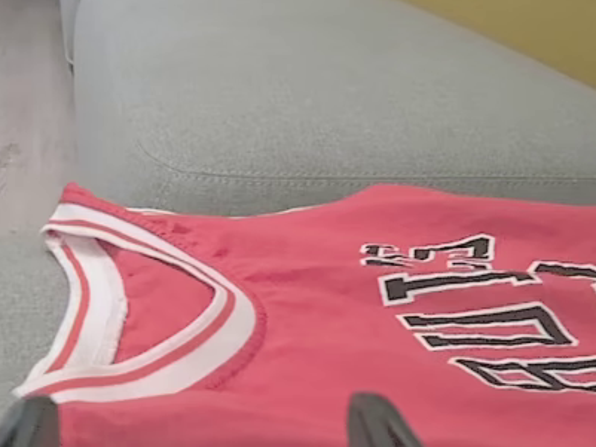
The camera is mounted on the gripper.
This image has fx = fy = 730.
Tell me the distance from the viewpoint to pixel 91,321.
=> Around 25.8 centimeters.
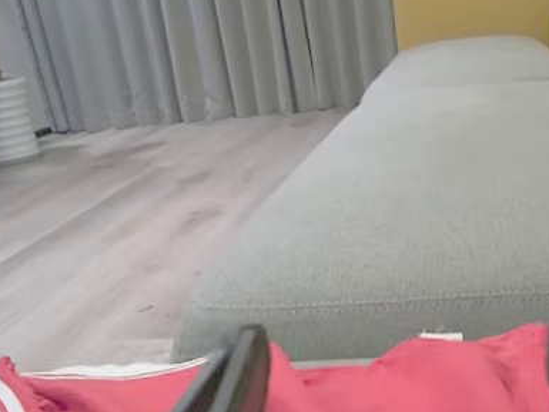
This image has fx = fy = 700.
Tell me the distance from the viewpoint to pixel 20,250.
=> Around 211.6 centimeters.
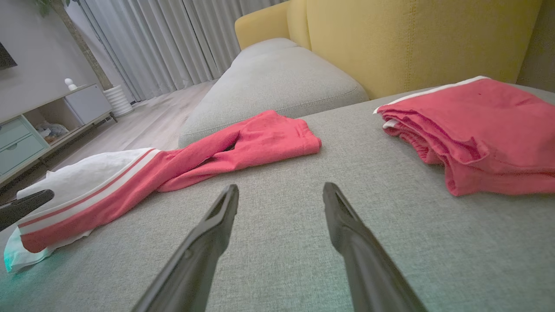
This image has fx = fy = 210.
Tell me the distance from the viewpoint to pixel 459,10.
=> Around 38.2 centimeters.
